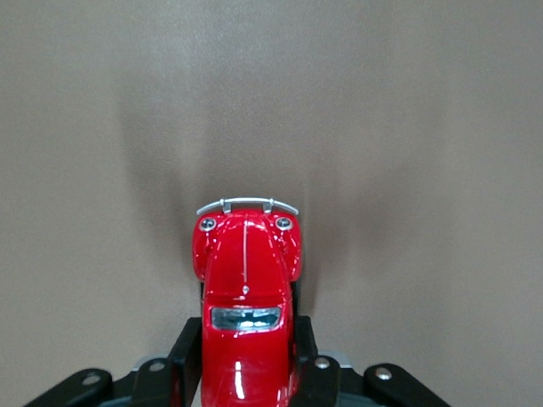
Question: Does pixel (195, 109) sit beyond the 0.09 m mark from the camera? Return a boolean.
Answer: True

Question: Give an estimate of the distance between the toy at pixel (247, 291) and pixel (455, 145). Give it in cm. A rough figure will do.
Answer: 11 cm

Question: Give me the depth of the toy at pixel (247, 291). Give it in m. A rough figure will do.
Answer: 0.13 m

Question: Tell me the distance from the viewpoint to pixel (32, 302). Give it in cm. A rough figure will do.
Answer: 16 cm

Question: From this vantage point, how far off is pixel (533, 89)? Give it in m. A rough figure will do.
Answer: 0.15 m

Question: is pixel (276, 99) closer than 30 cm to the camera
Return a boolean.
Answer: True

